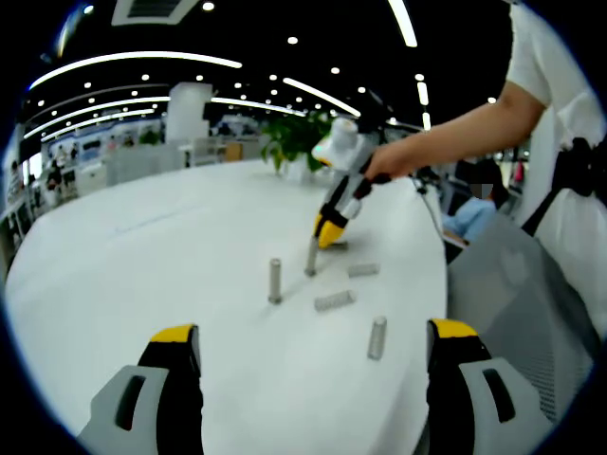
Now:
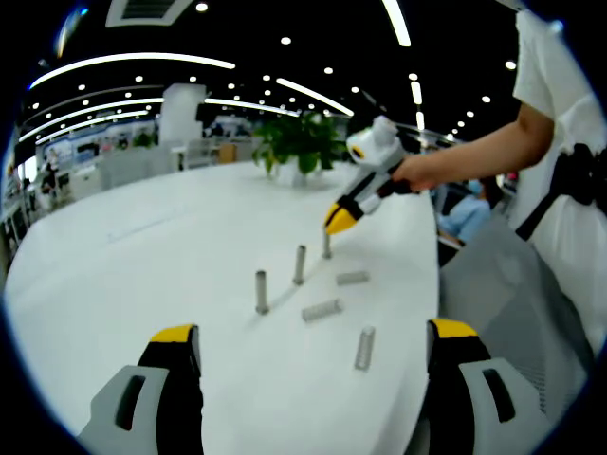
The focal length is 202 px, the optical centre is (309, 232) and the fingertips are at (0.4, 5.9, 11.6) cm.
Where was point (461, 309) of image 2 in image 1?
[467, 306]
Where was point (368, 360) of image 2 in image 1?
[380, 350]
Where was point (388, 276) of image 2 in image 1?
[399, 268]
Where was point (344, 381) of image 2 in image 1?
[355, 372]
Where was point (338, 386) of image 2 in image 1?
[350, 375]
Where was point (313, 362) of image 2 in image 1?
[326, 352]
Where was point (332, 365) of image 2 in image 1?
[343, 356]
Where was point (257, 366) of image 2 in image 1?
[269, 356]
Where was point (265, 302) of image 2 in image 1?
[278, 292]
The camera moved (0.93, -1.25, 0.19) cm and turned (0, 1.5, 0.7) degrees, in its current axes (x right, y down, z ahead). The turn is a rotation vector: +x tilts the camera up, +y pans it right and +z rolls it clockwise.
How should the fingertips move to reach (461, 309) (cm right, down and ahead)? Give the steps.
Match in image 1: (467, 306)
Lens distortion: too large to triangulate
Depth ≈ 22.6 cm
Right of the camera ≈ 23.0 cm
Down from the camera ≈ 11.7 cm
Offset = (right, down, depth) − fingertips = (23.0, 11.7, 22.6) − (0.4, 5.9, 11.6) = (22.6, 5.8, 11.0) cm
Would closing now pinch that exact spot? no
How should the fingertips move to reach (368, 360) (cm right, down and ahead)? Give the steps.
Match in image 1: (380, 350)
Lens distortion: too large to triangulate
Depth ≈ 17.6 cm
Right of the camera ≈ 6.2 cm
Down from the camera ≈ 13.5 cm
Offset = (right, down, depth) − fingertips = (6.2, 13.5, 17.6) − (0.4, 5.9, 11.6) = (5.8, 7.6, 6.0) cm
Would closing now pinch that exact spot? no
